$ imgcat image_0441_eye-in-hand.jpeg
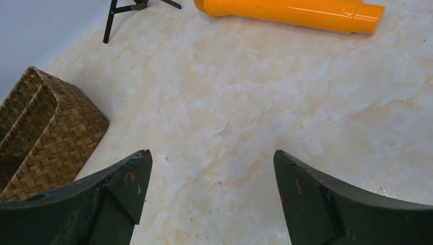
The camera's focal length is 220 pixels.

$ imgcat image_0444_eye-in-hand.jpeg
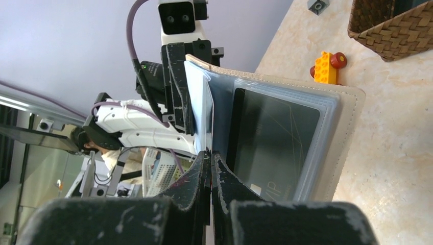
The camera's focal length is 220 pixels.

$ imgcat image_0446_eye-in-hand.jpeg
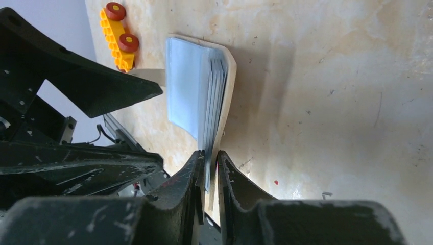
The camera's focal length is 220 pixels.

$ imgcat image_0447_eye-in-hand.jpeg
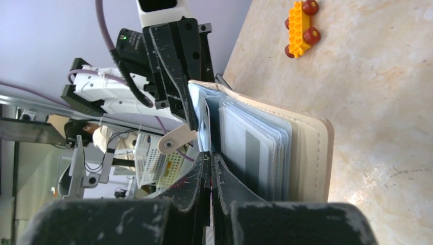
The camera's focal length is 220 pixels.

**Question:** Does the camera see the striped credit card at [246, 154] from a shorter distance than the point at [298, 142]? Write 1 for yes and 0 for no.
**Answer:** 0

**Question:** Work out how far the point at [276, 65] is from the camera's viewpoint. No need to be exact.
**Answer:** 48 cm.

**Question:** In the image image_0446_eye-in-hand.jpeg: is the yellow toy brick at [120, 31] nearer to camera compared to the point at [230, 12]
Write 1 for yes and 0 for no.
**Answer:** 0

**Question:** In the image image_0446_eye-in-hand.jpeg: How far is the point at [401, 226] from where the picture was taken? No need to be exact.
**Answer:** Close to 10 cm.

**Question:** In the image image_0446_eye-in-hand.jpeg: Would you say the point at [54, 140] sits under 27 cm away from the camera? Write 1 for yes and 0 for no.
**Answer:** 1

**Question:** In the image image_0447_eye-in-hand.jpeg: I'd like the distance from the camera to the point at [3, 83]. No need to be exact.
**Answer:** Around 70 cm.

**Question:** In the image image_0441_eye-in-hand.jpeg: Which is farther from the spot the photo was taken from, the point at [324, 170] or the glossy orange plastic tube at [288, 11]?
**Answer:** The glossy orange plastic tube at [288, 11], by depth.

